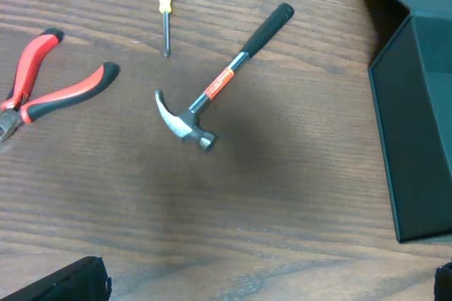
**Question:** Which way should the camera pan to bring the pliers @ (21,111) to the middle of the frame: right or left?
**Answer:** left

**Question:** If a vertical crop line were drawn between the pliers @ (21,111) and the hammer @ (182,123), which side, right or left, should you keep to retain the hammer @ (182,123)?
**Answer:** right

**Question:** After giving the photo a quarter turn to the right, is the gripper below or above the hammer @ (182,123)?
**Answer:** below

